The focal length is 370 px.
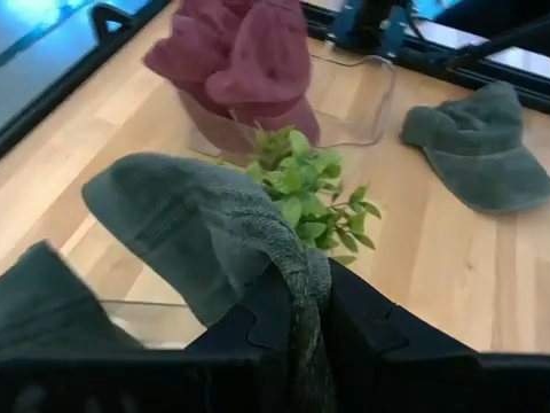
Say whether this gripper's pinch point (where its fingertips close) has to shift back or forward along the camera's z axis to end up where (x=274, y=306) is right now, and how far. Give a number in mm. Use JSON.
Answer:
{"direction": "back", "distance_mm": 37}

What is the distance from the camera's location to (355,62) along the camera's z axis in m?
0.666

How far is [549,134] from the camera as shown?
2.082 feet

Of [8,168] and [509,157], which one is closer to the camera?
[8,168]

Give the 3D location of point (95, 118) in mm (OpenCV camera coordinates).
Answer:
(-252, -123, 508)

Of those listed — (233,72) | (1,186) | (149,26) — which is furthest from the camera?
(149,26)

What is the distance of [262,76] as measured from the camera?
15.11 inches

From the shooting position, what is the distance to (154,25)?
2.104 feet

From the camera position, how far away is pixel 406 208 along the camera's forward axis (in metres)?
0.502

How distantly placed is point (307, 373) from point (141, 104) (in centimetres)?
53.3

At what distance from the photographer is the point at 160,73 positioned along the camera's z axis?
1.285 feet

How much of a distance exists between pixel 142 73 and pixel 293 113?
0.902 feet

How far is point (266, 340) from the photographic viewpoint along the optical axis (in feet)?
0.198

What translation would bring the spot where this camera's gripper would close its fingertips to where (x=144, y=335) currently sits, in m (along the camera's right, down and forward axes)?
(-0.137, 0.110, 0.258)

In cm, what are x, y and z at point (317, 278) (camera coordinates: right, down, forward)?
(1.0, 1.7, 8.7)

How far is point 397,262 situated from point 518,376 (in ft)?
1.448

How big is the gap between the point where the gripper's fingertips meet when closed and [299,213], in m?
0.183

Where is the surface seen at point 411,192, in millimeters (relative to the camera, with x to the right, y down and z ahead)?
(187, -19, 518)

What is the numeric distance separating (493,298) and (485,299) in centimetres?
1.1

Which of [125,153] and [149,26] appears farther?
[149,26]

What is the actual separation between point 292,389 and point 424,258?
0.429 m

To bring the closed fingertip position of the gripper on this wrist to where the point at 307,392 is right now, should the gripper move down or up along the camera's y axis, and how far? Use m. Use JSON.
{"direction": "down", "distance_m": 0.019}

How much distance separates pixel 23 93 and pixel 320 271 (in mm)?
2116

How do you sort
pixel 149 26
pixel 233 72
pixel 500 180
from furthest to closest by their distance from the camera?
pixel 149 26 > pixel 500 180 > pixel 233 72

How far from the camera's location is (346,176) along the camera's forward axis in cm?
51.9

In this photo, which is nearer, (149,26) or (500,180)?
(500,180)

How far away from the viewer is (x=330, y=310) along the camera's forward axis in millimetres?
71
